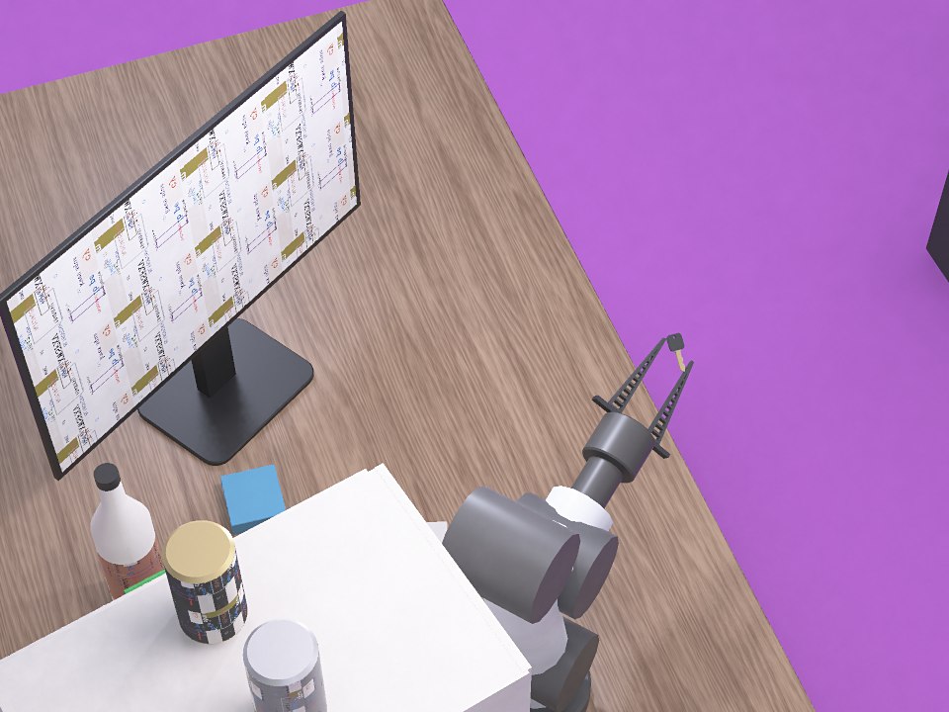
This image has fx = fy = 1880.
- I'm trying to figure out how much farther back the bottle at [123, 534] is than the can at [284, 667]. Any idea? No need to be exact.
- roughly 2 ft
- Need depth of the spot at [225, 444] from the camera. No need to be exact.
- roughly 9 ft
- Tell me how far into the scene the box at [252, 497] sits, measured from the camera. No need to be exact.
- roughly 8 ft
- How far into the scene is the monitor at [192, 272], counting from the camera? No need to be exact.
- roughly 8 ft
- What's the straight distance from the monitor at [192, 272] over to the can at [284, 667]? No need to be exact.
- roughly 3 ft
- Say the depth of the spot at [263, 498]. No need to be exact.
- roughly 8 ft
